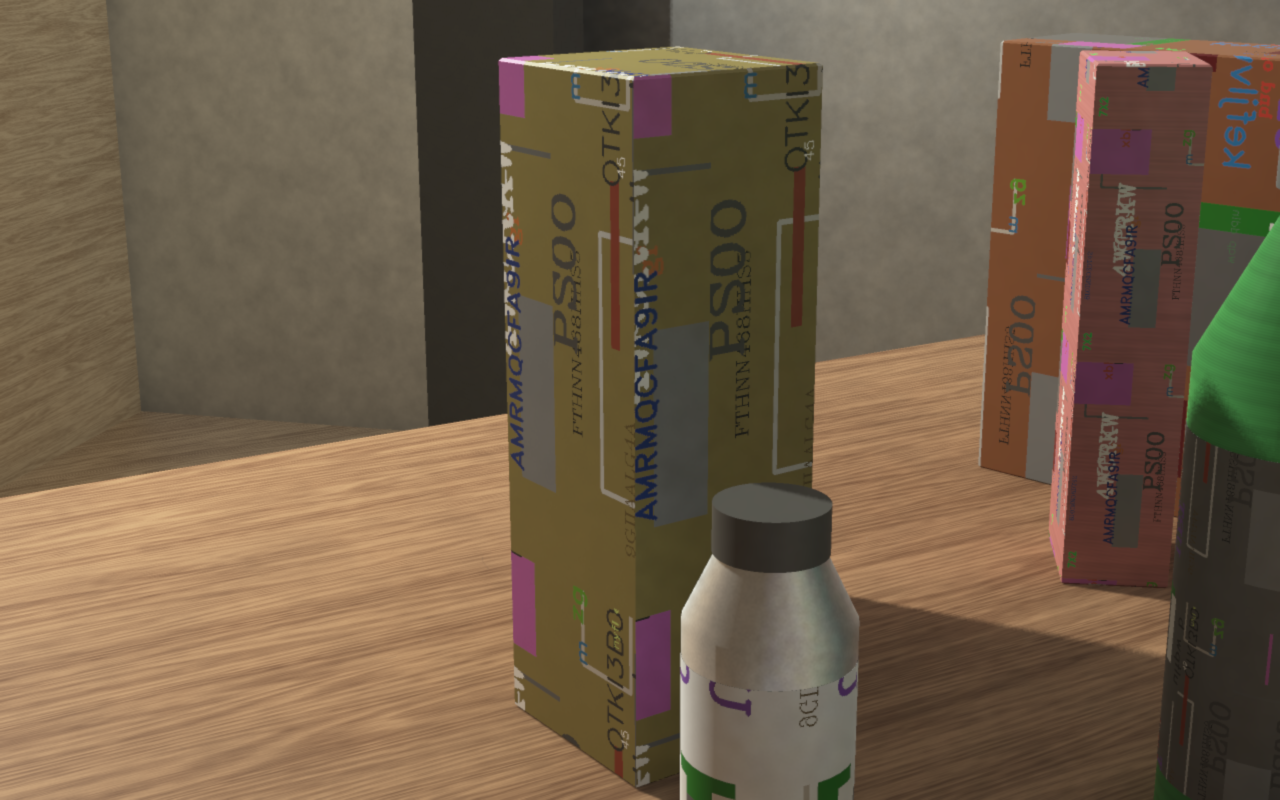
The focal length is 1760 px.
Is the box at (646, 358) in excess of 1000 mm from the lens?
Answer:
no
Is the bottle at (769, 655) in excess of 170 mm from the lens?
Answer:
yes
Is the spot at (1242, 270) in excess of 1000 mm from the lens?
Answer:
no
Is the spot at (1056, 325) in excess of 1300 mm from the lens?
Answer:
no
Is the spot at (951, 572) in excess of 300 mm from the lens?
Answer:
yes
Is the spot at (928, 629) in excess of 1000 mm from the lens?
Answer:
no
Between the spot at (1202, 266) and the spot at (25, 766), which is further from where the shot was taken? Reply in plain English.
Answer:
The spot at (1202, 266), by depth.
For this image, determine the depth of the spot at (1211, 214). Reply in plain English.
Answer:
The spot at (1211, 214) sits about 681 mm away.
